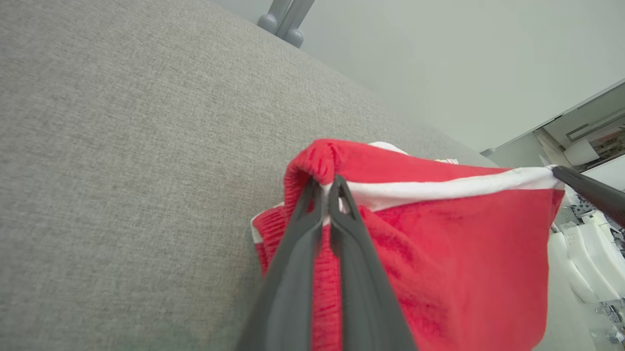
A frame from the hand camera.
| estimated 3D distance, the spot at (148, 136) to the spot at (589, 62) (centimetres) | 109 |
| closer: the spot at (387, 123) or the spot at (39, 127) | spot at (39, 127) |
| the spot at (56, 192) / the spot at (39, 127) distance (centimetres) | 3 |
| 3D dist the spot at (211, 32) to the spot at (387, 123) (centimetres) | 21 |
